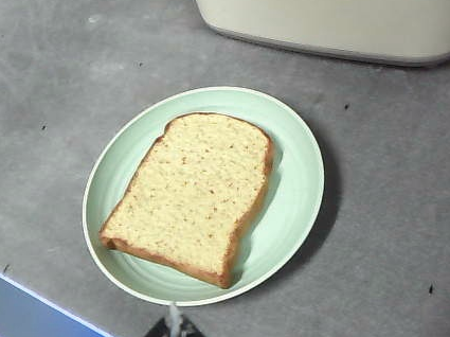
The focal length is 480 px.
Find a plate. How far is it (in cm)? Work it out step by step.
Position in the image: (283, 225)
Edge pixels: (115, 284), (290, 108)
Span in the image = √((290 - 115)² + (284 - 108)²) = 248 px
Actual span ≈ 19.6 cm
Depth = focal length × actual span / span in the image = 480 × 19.6 / 248 = 37.9 cm
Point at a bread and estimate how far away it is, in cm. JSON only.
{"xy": [191, 201], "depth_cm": 37.8}
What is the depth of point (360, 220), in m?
0.350
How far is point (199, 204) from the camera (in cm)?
37.5
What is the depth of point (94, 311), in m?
0.392
